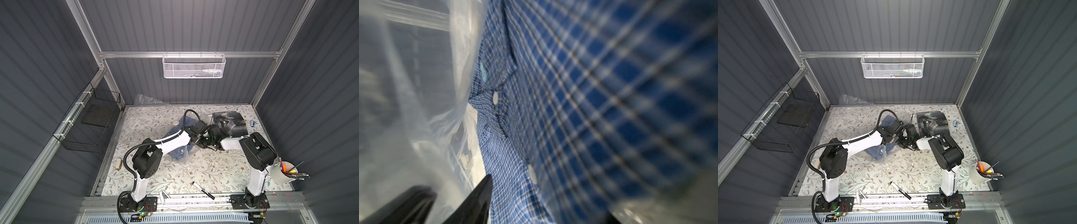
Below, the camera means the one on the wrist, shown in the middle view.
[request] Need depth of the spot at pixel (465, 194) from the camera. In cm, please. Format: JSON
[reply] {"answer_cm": 25.2}
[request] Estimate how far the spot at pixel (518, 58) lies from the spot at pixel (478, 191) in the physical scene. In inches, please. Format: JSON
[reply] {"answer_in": 3.2}
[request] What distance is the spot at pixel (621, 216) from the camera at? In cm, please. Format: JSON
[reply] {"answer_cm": 6.2}
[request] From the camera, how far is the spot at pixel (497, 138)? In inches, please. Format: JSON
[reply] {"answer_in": 5.8}
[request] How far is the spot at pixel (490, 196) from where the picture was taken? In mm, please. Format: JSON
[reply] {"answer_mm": 94}
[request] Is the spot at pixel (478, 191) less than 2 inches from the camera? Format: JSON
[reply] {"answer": false}
